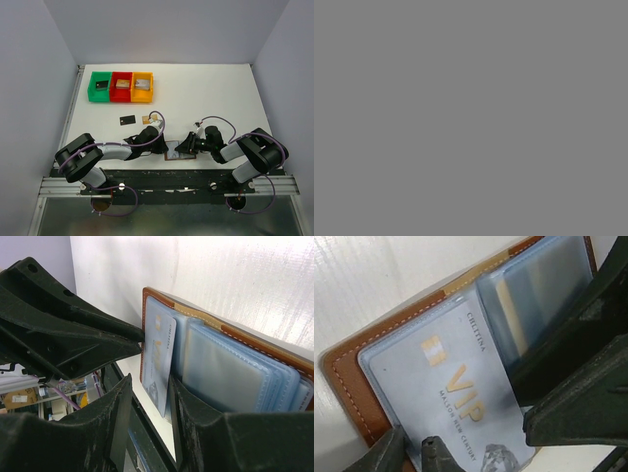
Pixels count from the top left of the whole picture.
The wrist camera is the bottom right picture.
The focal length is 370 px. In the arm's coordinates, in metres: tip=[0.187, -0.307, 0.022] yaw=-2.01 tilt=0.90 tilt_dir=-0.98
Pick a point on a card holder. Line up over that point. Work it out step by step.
Card holder: pixel (352, 369)
Where the gripper would land: (406, 443)
Gap right in the picture ≈ -0.021 m
Gap up in the picture ≈ 0.031 m
Picture right, in the arm's axes = (cos(yaw), sin(yaw)) = (cos(-2.01), sin(-2.01)) = (-0.425, -0.905)
Picture up, in the arm's axes = (-sin(yaw), cos(yaw)) = (0.905, -0.425)
Move = gap right × picture right + gap up × picture up = -0.021 × (-0.425, -0.905) + 0.031 × (0.905, -0.425) = (0.037, 0.006) m
New position = tip + move = (0.187, -0.307) + (0.037, 0.006) = (0.224, -0.301) m
Distance to move = √(0.037² + 0.006²) = 0.037 m
Lined up before moving (within 0.02 m)? 0.037 ≥ 0.02, so no
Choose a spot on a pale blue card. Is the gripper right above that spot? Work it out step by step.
Pale blue card: pixel (451, 394)
Where the gripper would land: (406, 443)
Gap right in the picture ≈ 0.022 m
Gap up in the picture ≈ 0.019 m
Picture right, in the arm's axes = (cos(yaw), sin(yaw)) = (cos(-2.01), sin(-2.01)) = (-0.425, -0.905)
Picture up, in the arm's axes = (-sin(yaw), cos(yaw)) = (0.905, -0.425)
Move = gap right × picture right + gap up × picture up = 0.022 × (-0.425, -0.905) + 0.019 × (0.905, -0.425) = (0.008, -0.028) m
New position = tip + move = (0.187, -0.307) + (0.008, -0.028) = (0.195, -0.335) m
Distance to move = √(0.008² + (-0.028)²) = 0.029 m
Lined up (within 0.02 m)? 0.029 ≥ 0.02, so no
